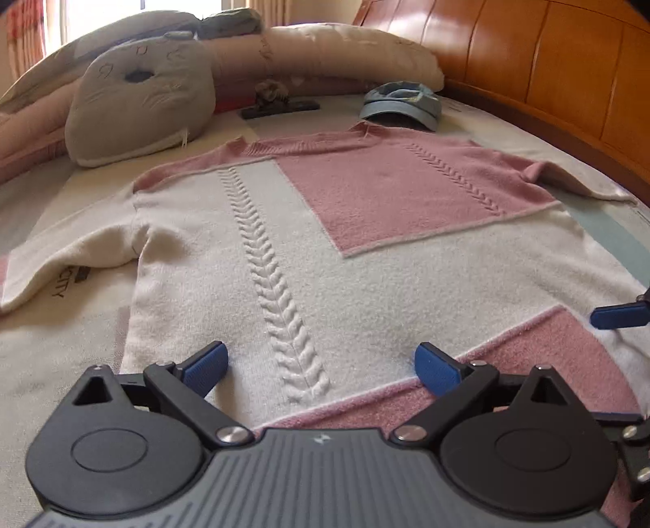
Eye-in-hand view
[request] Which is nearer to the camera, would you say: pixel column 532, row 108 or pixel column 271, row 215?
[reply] pixel column 271, row 215
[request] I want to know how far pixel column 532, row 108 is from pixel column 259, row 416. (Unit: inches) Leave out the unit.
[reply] 37.0
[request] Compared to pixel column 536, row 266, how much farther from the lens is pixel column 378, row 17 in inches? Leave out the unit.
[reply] 34.9
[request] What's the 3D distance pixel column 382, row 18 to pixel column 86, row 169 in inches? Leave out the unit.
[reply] 57.2
